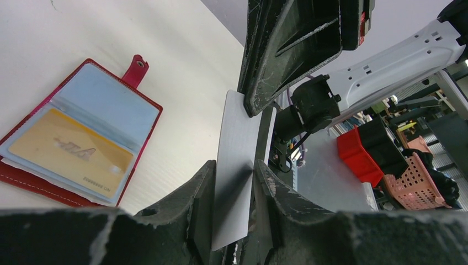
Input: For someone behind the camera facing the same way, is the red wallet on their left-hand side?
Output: yes
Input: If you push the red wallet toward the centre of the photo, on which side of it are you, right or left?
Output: left
